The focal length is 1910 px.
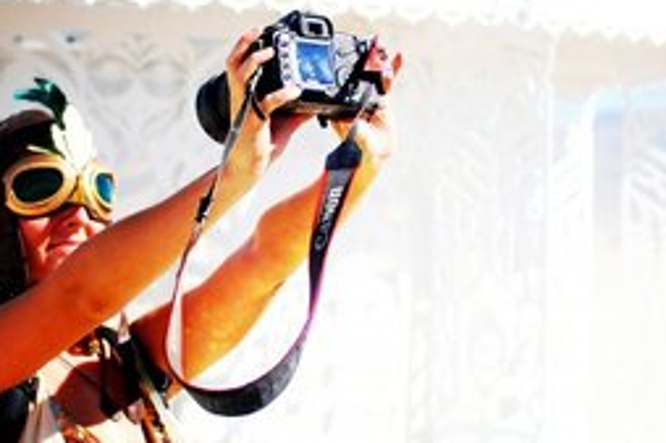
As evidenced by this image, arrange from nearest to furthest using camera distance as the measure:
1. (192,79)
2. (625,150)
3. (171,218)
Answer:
(171,218), (192,79), (625,150)

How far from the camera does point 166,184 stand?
6322 mm

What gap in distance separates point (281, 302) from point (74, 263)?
4.06 meters

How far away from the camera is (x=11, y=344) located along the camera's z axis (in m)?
2.85

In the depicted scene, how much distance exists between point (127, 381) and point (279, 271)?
1.14ft

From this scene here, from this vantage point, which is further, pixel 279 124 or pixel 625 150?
pixel 625 150

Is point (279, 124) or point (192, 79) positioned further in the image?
point (192, 79)

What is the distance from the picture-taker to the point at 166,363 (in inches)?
127

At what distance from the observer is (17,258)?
10.3ft

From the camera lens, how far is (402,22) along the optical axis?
6091 millimetres

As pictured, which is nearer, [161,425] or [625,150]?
[161,425]

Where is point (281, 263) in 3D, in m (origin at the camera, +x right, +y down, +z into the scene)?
(-0.08, 0.07, 3.08)

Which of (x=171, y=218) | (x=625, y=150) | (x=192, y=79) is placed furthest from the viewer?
(x=625, y=150)

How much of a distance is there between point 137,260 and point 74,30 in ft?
11.5

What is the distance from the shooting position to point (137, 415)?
3161 mm

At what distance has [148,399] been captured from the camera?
3.19m

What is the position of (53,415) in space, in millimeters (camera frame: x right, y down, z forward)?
(-446, 311, 3060)

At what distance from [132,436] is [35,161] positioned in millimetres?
473

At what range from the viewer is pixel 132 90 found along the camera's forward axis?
617 centimetres

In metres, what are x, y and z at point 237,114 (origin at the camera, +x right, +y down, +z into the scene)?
(-0.14, -0.15, 2.74)

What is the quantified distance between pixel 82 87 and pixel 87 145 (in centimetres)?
291

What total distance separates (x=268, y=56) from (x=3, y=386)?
67 cm

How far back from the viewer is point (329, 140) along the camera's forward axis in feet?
22.8
